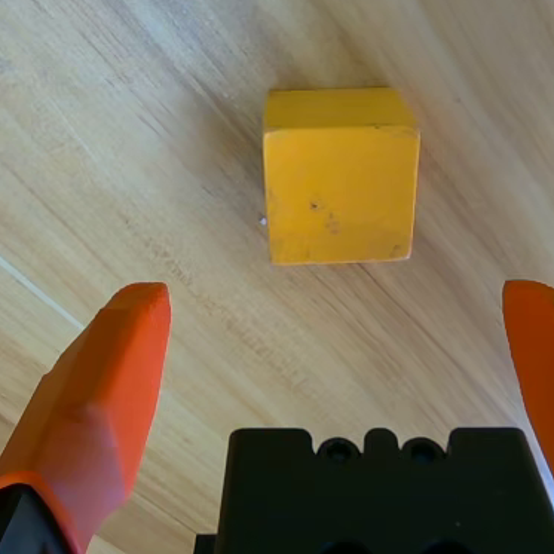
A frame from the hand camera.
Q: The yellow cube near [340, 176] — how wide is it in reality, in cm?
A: I'd put it at 4 cm.
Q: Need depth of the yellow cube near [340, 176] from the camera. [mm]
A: I'd say 154 mm.
